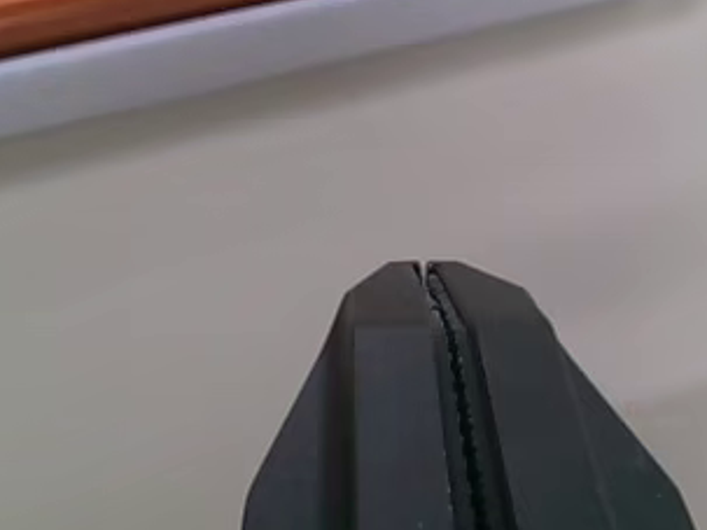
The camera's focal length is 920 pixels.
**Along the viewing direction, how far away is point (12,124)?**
approximately 152 millimeters

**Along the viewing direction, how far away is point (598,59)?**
approximately 177 millimeters

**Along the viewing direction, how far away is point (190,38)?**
approximately 153 millimeters

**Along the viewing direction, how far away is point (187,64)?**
approximately 156 millimeters

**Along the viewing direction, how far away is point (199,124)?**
approximately 159 millimeters

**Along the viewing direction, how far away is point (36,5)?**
approximately 151 millimeters

